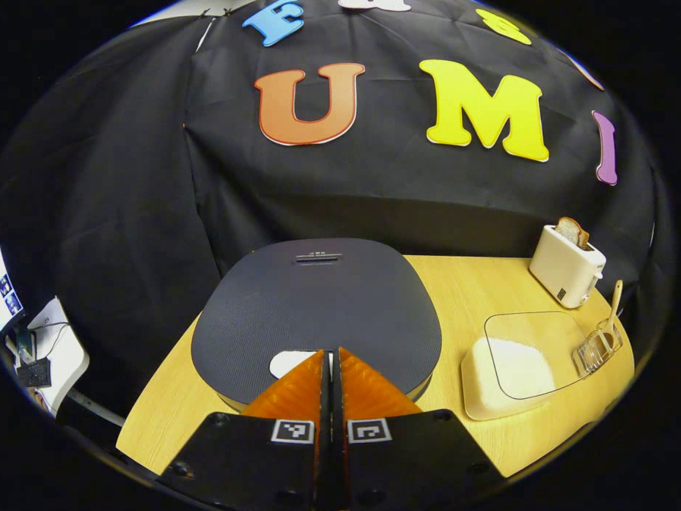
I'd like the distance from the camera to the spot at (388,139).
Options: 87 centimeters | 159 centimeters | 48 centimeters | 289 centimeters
48 centimeters
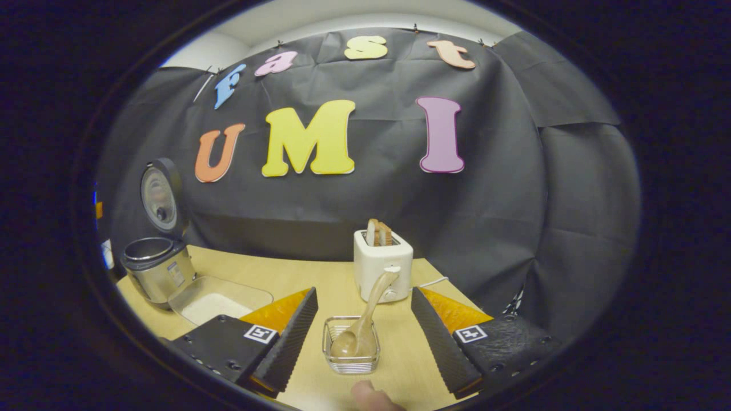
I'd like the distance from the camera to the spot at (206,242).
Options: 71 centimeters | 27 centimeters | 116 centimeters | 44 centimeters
71 centimeters
